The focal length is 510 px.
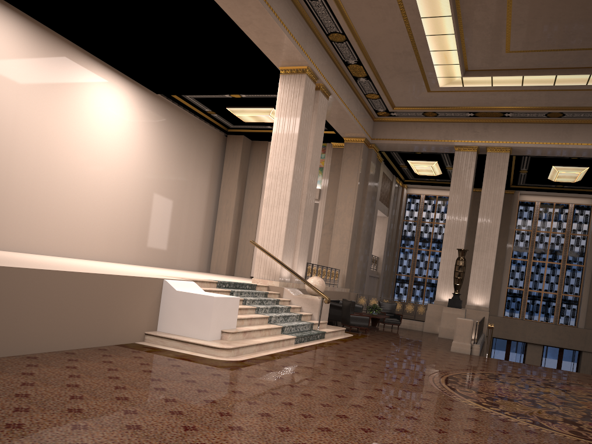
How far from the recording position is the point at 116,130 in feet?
49.4

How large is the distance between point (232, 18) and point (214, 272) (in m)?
10.7

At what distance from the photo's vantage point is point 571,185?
21.4 m

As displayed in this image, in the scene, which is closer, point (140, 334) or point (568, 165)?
point (140, 334)

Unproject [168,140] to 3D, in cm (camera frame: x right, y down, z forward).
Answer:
(-419, -264, 1726)

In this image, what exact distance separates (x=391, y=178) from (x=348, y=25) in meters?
11.3

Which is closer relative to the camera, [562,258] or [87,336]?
[87,336]

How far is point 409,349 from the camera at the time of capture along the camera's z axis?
11134 millimetres

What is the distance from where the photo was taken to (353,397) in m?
5.57

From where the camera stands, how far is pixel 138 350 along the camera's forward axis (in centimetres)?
675

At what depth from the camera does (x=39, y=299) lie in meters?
5.76

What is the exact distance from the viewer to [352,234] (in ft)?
59.2

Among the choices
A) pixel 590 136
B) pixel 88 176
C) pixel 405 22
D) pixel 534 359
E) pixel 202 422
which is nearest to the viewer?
pixel 202 422

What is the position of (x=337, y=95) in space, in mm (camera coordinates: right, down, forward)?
(1149, -3512, 14852)

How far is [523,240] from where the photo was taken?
23278 millimetres

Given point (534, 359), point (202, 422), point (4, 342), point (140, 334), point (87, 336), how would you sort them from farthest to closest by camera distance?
1. point (534, 359)
2. point (140, 334)
3. point (87, 336)
4. point (4, 342)
5. point (202, 422)

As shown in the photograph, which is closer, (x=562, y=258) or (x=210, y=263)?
(x=210, y=263)

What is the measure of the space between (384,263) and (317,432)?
1950 cm

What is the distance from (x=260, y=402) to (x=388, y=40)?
1073 centimetres

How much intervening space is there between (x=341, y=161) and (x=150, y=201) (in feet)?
23.0

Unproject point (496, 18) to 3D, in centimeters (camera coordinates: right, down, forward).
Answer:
(438, -441, 1182)

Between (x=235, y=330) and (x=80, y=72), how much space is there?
9253mm

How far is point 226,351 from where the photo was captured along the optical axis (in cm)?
710
